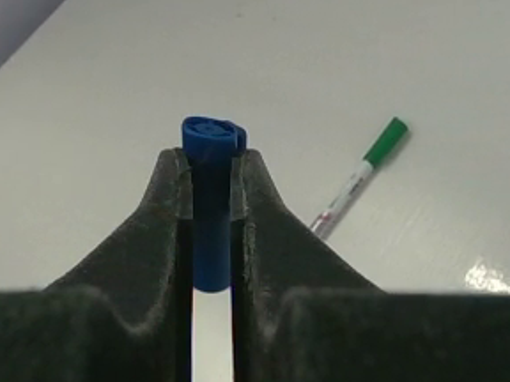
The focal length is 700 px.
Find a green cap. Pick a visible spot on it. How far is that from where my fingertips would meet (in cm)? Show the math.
Where the fingertips would meet: at (213, 164), depth ≈ 15.0 cm
Green cap: at (390, 138), depth ≈ 49.2 cm
Forward = object depth − fingertip depth = 49.2 − 15.0 = 34.2 cm
Right of the fingertips ≈ 12.2 cm
Down from the fingertips ≈ 1.8 cm
Distance = √(forward² + right² + down²) = √(34.2² + 12.2² + 1.8²) = 36.4 cm
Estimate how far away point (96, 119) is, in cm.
64.6
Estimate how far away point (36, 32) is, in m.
0.774
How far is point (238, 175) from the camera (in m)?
0.124
